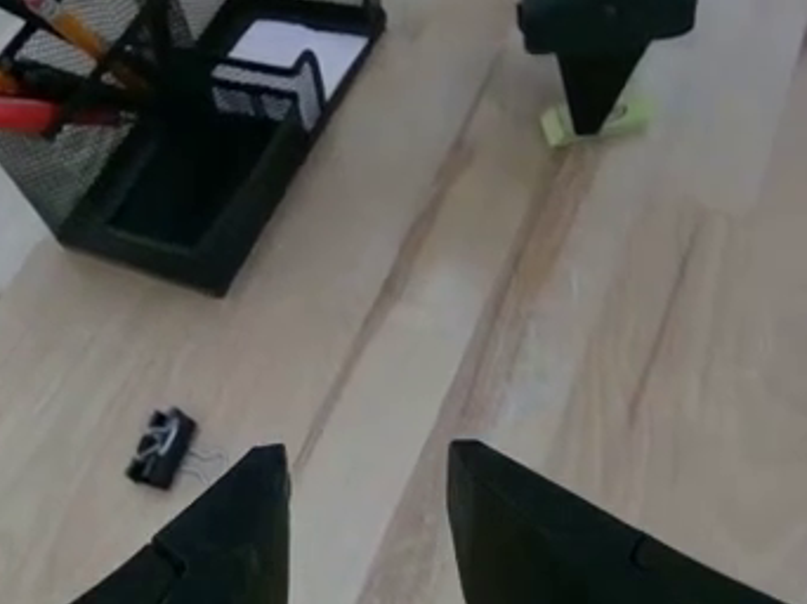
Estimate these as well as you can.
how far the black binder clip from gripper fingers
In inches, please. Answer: 8.9 inches
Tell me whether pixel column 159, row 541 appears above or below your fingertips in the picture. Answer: below
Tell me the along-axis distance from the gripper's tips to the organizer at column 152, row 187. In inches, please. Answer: 12.1 inches
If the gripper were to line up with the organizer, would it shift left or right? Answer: left
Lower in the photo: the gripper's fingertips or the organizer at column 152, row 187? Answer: the gripper's fingertips
